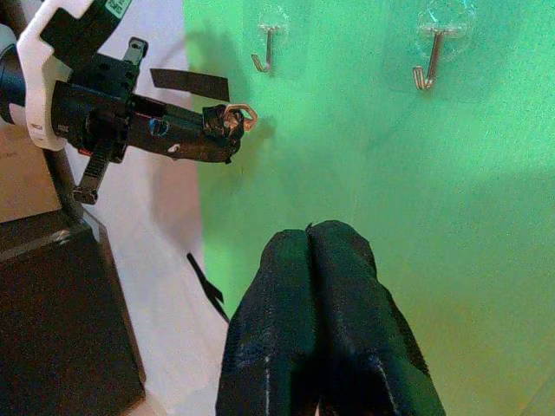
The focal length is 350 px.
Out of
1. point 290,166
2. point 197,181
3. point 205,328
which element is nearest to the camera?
point 290,166

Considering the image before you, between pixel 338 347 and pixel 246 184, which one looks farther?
pixel 246 184

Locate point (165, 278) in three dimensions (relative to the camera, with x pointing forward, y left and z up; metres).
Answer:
(0.508, 0.161, -0.107)

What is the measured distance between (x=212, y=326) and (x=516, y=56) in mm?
416

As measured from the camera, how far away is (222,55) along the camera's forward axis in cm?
25.8

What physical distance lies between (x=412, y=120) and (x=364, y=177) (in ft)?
0.14

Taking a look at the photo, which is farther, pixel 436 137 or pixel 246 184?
pixel 246 184

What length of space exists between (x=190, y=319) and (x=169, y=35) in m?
0.36

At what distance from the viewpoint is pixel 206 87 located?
0.29m

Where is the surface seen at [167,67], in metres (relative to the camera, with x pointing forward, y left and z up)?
(0.319, 0.099, 0.125)

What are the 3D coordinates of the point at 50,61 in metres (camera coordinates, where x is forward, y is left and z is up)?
(0.185, 0.119, 0.076)

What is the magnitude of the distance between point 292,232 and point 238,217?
0.23 metres

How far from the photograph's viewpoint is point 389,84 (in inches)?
6.93

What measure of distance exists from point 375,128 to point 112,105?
0.510 feet

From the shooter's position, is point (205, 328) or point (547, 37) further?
point (205, 328)

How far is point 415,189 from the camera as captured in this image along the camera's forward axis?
0.19 meters

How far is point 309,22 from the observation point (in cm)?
19.6

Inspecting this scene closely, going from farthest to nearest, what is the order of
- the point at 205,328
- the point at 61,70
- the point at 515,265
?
the point at 205,328 > the point at 61,70 > the point at 515,265

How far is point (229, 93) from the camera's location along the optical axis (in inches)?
10.52

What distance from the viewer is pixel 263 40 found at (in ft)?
0.74

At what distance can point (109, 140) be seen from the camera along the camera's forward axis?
0.745 ft

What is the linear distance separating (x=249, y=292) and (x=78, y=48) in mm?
177

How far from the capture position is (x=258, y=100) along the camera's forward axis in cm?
24.6
